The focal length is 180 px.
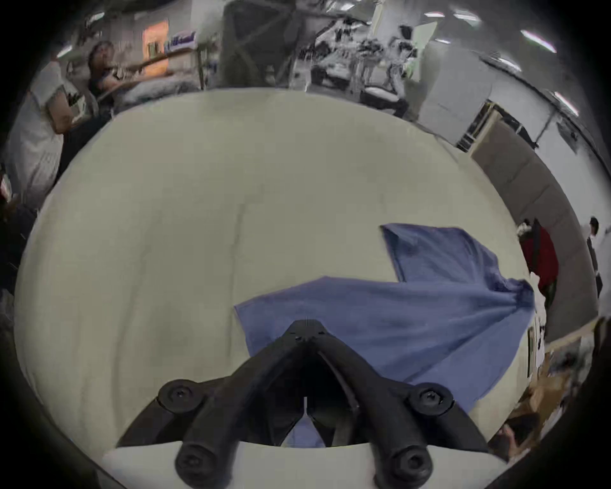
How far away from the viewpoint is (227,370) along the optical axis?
13.3cm

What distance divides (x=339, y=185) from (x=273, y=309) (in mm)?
214

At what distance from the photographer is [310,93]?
56.1 centimetres

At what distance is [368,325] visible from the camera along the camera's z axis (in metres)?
0.162

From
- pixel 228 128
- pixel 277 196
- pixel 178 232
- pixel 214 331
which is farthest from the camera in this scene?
pixel 228 128

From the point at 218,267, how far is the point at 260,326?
77 millimetres

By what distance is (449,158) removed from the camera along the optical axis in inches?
20.95

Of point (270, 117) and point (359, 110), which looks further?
point (359, 110)

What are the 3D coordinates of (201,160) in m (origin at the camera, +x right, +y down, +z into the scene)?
(-0.184, -0.150, 0.264)

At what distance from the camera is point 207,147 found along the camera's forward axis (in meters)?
0.286

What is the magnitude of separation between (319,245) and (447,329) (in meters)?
0.218

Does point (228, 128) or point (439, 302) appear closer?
point (439, 302)

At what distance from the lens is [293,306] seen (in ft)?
0.570

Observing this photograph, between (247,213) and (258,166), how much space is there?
10.0 centimetres

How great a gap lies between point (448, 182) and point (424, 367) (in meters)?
0.498

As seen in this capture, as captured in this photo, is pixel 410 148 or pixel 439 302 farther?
pixel 410 148

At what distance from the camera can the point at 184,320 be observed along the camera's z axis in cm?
14.7

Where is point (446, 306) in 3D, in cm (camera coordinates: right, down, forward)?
(20.5, 8.9, 20.2)

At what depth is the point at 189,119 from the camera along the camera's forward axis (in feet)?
1.136

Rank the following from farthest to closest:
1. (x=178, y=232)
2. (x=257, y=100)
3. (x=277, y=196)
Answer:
(x=257, y=100)
(x=277, y=196)
(x=178, y=232)

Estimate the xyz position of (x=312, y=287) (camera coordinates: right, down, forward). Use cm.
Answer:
(0.7, 4.5, 18.8)

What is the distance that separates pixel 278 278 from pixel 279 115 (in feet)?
1.405

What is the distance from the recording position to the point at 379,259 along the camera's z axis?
222mm
